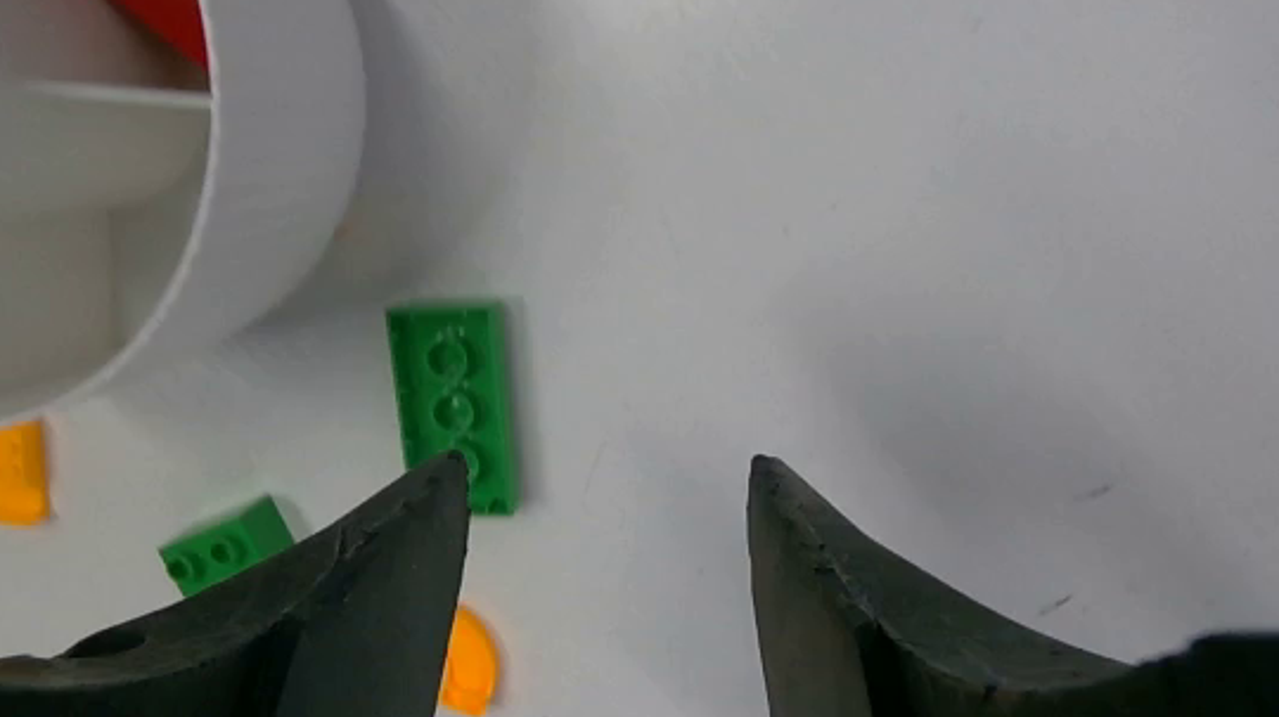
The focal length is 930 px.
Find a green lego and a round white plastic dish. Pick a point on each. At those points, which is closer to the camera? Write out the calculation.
Green lego: pixel (446, 346), depth ≈ 27.1 cm
Round white plastic dish: pixel (79, 233), depth ≈ 24.0 cm
Comparison: 24.0 < 27.1
Closer: round white plastic dish
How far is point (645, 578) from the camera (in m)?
0.29
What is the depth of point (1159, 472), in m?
0.26
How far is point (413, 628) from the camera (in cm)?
11.6
